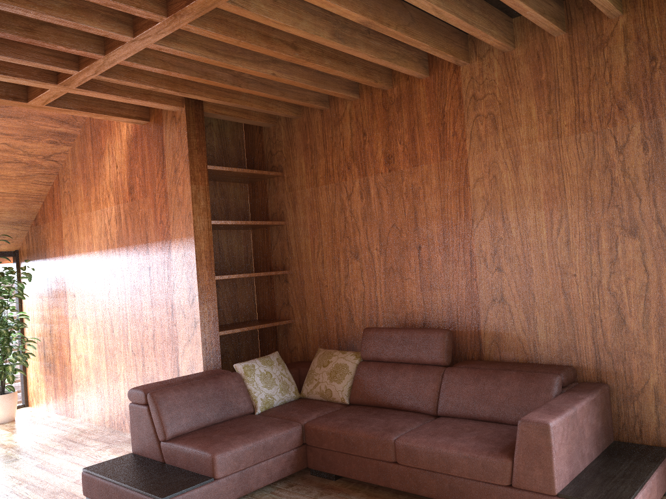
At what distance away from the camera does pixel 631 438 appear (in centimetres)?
287

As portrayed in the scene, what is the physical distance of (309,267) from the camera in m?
4.29

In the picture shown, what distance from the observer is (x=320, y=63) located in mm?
3224

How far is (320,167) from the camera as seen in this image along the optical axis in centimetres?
419

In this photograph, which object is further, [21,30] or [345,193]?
[345,193]

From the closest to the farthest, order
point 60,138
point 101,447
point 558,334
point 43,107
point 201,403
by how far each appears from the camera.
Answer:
1. point 558,334
2. point 201,403
3. point 43,107
4. point 101,447
5. point 60,138

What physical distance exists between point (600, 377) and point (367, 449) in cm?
125

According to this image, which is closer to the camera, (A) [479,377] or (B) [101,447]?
(A) [479,377]

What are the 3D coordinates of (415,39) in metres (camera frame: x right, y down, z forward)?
(0.38, -1.09, 2.95)

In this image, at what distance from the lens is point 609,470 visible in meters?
2.53

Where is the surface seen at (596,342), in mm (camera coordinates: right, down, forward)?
(1305, 463, 2966)

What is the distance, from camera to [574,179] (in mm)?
3009

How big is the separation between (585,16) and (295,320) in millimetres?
2772

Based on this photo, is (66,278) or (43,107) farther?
(66,278)

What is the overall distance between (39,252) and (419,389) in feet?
13.2

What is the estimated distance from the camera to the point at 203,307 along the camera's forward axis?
3.82 meters

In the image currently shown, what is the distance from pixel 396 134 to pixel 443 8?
117cm

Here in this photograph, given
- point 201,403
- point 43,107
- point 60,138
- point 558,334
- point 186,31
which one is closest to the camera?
point 186,31

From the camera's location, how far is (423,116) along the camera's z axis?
3.60m

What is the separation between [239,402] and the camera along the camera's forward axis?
347 centimetres

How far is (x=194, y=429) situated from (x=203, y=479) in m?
0.46

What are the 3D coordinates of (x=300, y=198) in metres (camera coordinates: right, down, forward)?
(-0.31, -0.41, 4.32)

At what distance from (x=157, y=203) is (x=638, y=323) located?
3.11m
